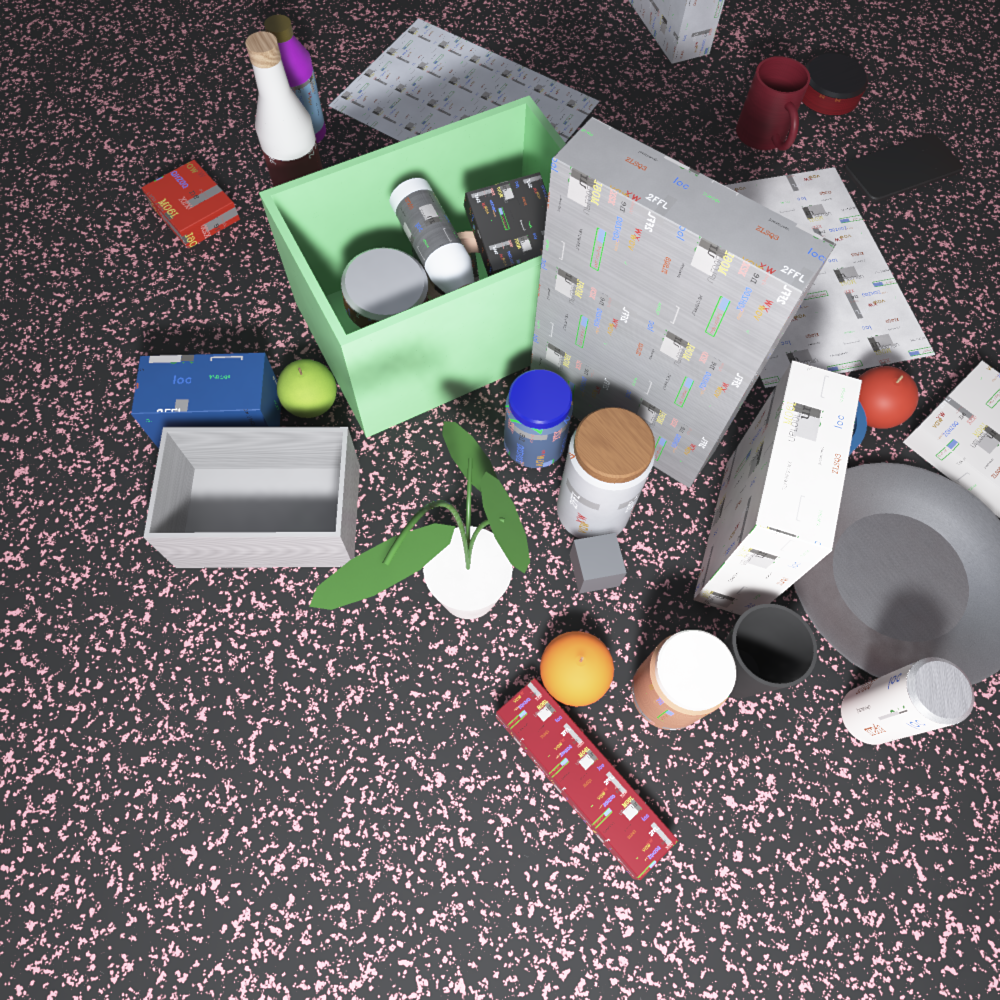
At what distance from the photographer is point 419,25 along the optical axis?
1.123 m

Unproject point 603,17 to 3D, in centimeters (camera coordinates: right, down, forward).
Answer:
(14.9, -69.4, 114.0)

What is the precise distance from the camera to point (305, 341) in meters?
0.903

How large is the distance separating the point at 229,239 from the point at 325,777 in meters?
0.640

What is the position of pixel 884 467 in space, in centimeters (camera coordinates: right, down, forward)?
(40.4, -3.4, 83.2)

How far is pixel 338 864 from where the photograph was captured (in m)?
0.685

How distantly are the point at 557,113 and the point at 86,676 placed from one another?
2.901 ft

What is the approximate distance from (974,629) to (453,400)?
57.6cm

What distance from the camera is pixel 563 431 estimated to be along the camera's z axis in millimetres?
787

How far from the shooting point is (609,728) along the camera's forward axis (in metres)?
0.737

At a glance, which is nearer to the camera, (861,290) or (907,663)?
(907,663)

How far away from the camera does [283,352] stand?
0.896 metres

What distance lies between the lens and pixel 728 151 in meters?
1.038

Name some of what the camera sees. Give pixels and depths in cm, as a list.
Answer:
- jar (605, 472): 67.5 cm
- plate (909, 574): 80.1 cm

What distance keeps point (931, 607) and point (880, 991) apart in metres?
0.347

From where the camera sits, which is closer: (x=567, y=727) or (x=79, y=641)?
(x=567, y=727)

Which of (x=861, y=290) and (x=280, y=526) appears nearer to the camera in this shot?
(x=280, y=526)

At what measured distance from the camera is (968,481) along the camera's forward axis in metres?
0.833
